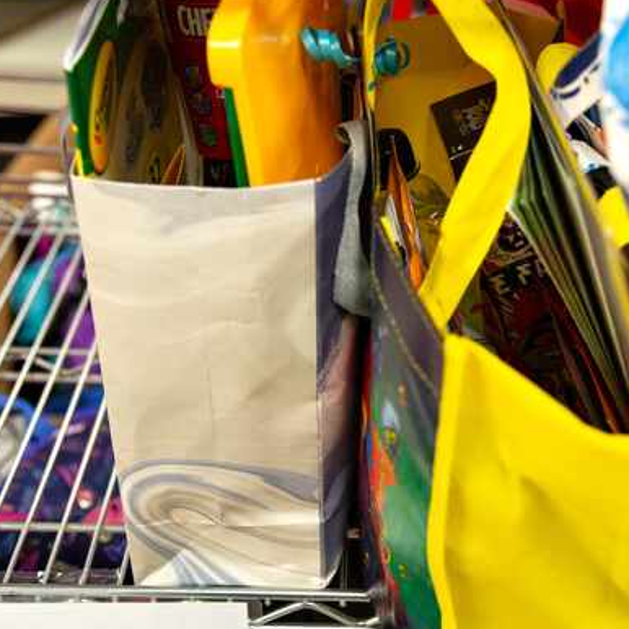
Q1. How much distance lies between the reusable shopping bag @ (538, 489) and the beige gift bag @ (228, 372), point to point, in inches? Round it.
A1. 6

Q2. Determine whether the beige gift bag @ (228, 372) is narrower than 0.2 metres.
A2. Yes

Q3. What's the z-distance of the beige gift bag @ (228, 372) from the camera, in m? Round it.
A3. 0.61

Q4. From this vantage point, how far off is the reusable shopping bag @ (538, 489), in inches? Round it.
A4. 21

